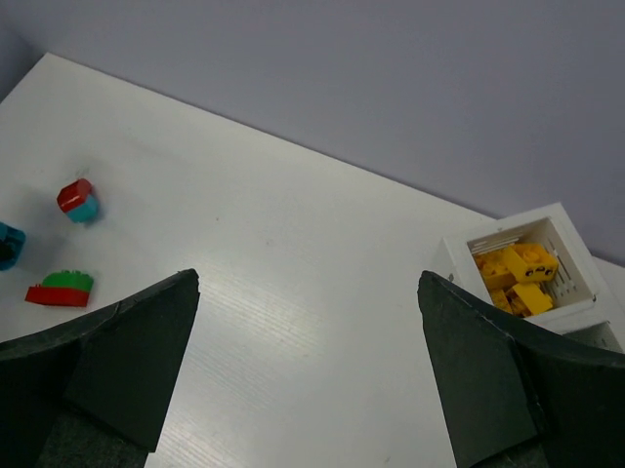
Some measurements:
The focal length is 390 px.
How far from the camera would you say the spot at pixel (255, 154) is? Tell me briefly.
548 millimetres.

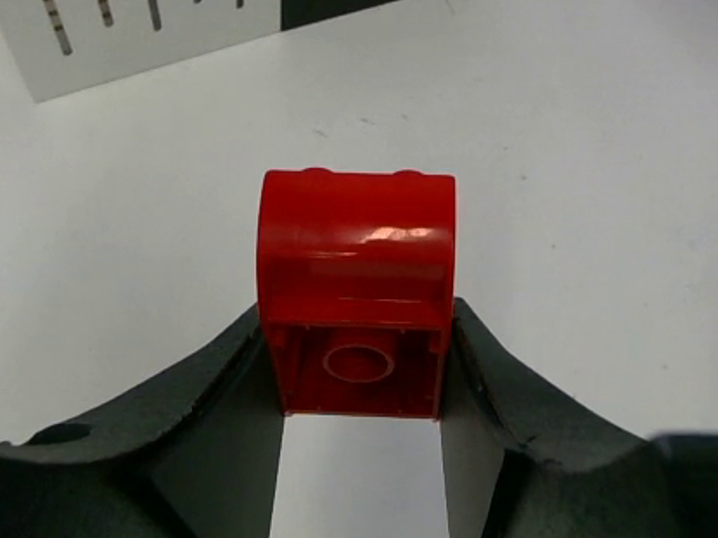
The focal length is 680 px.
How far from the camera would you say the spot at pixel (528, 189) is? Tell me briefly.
485 millimetres.

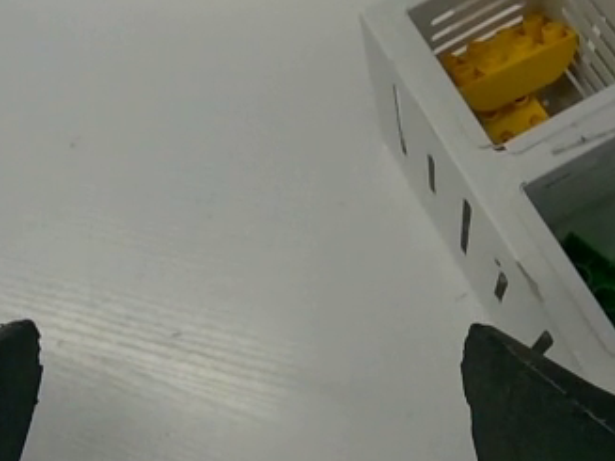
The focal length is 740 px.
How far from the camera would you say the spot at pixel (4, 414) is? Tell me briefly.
129 millimetres.

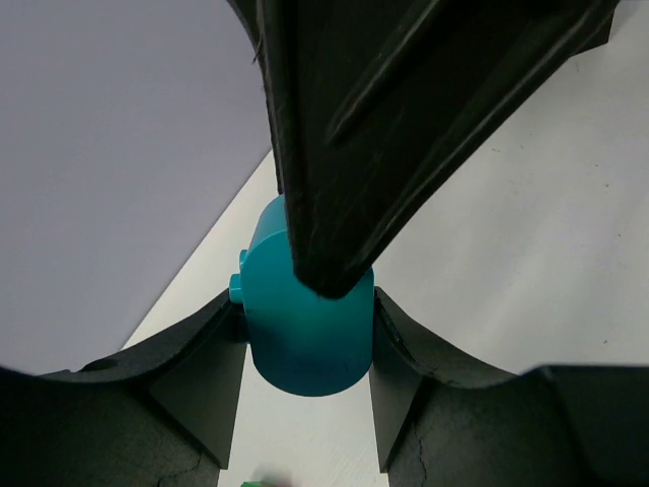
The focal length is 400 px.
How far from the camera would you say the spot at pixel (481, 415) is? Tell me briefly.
48 millimetres.

